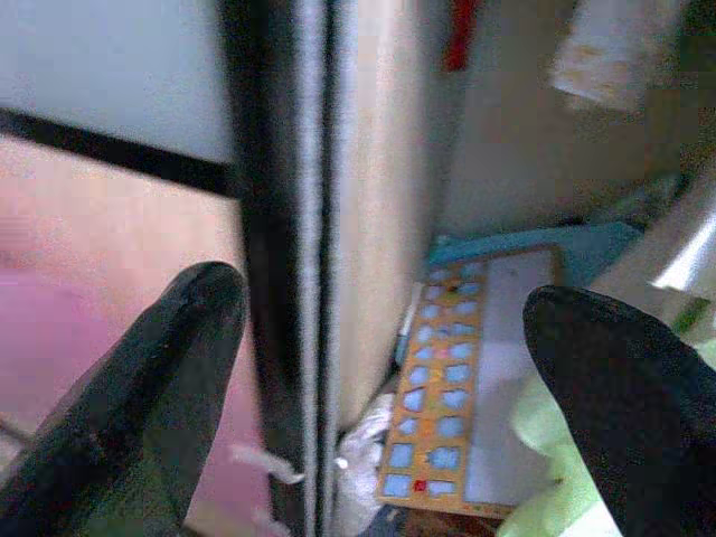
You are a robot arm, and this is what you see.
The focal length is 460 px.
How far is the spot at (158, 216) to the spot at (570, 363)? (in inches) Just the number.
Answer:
11
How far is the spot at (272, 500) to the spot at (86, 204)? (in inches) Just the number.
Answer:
13
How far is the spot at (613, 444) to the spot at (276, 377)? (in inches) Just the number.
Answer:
11
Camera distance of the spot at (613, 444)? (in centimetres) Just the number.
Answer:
7
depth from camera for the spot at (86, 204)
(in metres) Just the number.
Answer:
0.32
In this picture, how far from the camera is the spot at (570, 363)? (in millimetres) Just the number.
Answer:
85
